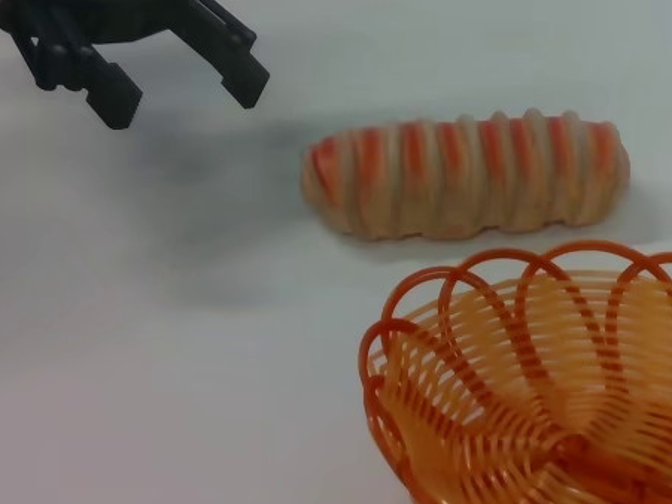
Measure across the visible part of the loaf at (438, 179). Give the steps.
Physical size ≈ 14.9 cm
Edge pixels: (303, 193), (629, 161)
Apparent size = sqrt((629 - 303)^2 + (193 - 161)^2) = 328 px
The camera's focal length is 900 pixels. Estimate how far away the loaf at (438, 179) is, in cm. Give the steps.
Distance from the camera = focal length * physical size / apparent size = 900 * 14.9 / 328 = 40.9 cm
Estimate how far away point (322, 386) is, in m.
0.334
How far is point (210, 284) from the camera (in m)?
0.386
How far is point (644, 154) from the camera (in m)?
0.481
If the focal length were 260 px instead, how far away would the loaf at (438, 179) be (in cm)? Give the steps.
Distance from the camera = focal length * physical size / apparent size = 260 * 14.9 / 328 = 11.8 cm
